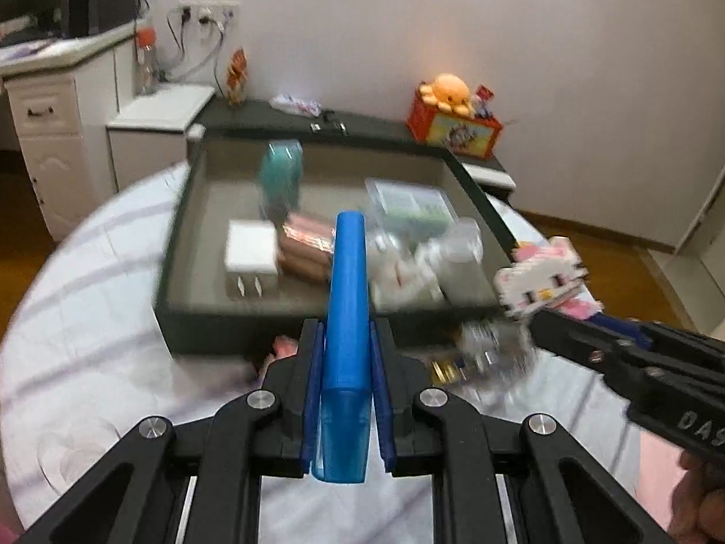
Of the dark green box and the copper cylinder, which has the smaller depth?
dark green box
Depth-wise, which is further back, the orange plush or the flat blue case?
orange plush
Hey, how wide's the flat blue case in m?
0.015
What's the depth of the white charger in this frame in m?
0.261
